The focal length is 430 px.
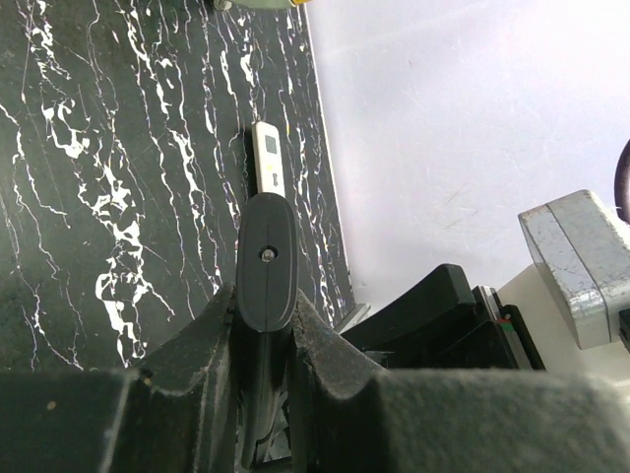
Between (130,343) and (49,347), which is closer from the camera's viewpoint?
(49,347)

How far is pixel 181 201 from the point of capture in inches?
16.27

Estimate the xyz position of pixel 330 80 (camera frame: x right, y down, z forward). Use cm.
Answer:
(2.7, -30.2, 83.2)

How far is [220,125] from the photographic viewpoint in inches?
19.23

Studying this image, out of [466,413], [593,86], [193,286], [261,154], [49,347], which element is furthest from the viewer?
[593,86]

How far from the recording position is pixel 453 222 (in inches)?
31.25

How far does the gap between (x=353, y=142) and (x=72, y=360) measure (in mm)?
661

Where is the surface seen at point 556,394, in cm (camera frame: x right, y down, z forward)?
(1.9, 1.2, 3.5)

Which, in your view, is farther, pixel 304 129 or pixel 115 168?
pixel 304 129

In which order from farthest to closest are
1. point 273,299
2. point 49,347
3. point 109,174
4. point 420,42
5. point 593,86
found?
point 420,42
point 593,86
point 109,174
point 49,347
point 273,299

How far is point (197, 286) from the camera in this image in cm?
42.2

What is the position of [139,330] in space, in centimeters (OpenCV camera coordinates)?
(-15.0, 8.0, 34.8)

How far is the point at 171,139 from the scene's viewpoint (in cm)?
40.9

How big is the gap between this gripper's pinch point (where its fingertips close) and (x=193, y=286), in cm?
29.1

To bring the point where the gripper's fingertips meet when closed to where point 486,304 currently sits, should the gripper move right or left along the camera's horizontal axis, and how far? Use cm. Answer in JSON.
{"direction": "right", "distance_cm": 9.4}

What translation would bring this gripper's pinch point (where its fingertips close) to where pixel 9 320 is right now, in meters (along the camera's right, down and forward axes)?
(-0.177, 0.035, 0.103)

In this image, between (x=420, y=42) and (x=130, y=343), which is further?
(x=420, y=42)

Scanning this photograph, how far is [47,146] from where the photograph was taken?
0.943 feet

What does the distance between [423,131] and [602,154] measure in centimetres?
26.7

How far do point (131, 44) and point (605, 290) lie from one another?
0.39 m

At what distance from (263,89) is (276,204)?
20.59 inches

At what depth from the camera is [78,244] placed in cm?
30.2

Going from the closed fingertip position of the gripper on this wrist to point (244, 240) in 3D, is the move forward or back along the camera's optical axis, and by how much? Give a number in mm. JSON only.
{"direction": "back", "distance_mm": 46}

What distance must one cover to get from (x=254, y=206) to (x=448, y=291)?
11.7 cm

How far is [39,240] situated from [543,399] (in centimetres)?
31.9

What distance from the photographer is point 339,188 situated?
86.9 cm

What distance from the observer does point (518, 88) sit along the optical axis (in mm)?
712
